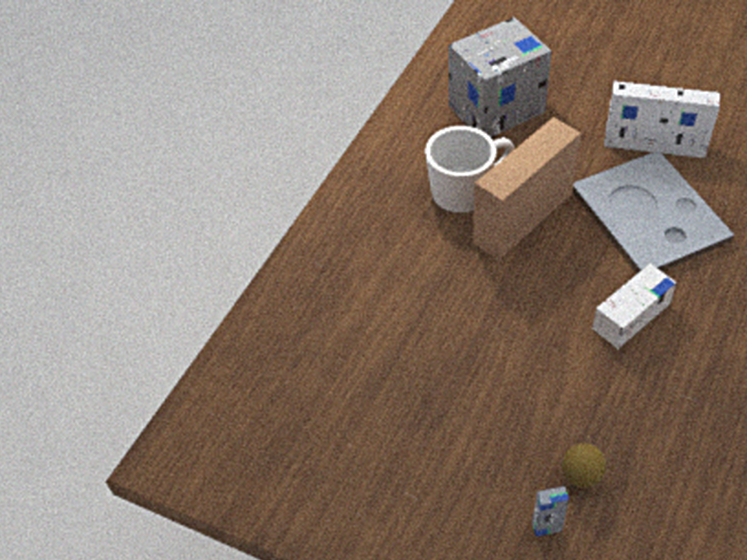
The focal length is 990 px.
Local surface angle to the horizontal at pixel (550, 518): 90°
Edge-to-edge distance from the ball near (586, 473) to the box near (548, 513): 2.9 cm
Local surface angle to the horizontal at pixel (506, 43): 0°
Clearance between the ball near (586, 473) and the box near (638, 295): 12.9 cm
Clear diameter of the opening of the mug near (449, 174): 6.6 cm
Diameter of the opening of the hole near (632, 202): 5.4 cm
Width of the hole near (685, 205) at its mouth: 2.3 cm
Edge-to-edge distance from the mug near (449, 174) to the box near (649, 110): 11.7 cm
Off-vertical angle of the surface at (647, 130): 0°
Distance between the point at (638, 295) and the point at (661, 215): 13.9 cm
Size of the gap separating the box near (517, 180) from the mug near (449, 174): 2.3 cm
